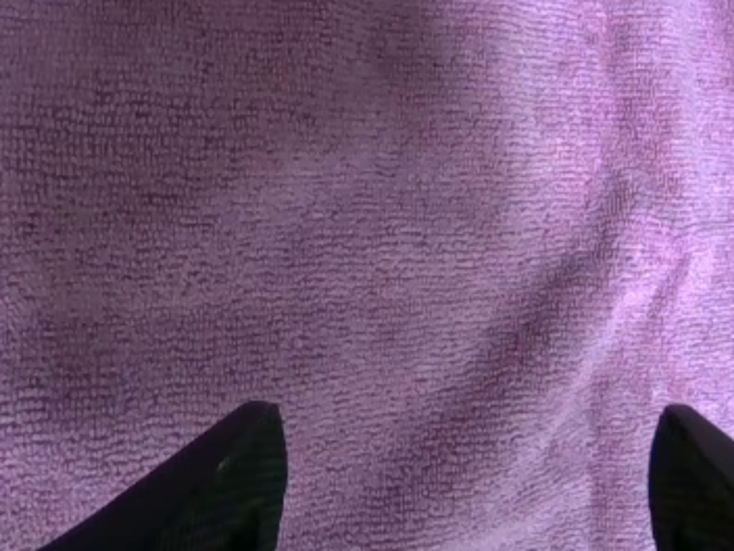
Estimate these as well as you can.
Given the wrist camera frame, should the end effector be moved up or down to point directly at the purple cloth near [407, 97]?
Up
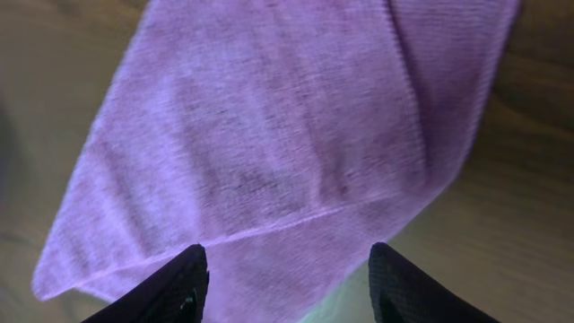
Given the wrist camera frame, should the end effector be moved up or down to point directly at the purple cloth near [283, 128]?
Up
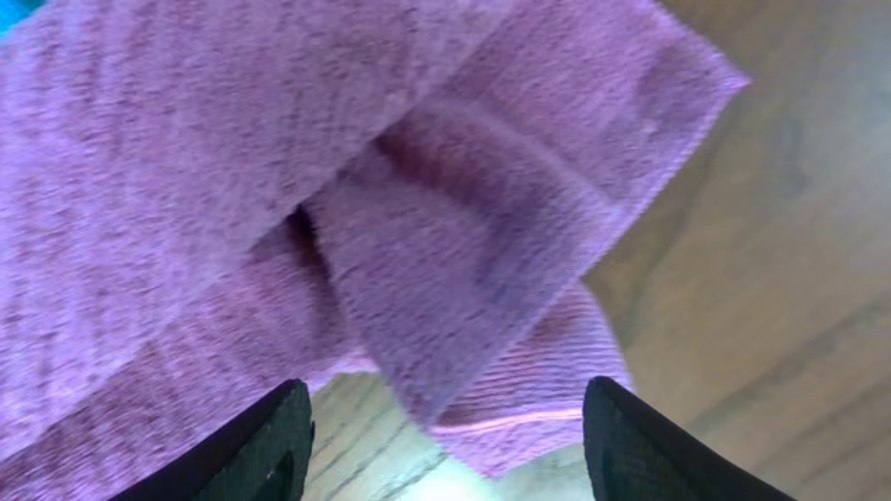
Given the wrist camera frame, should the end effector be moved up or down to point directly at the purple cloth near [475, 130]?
Up
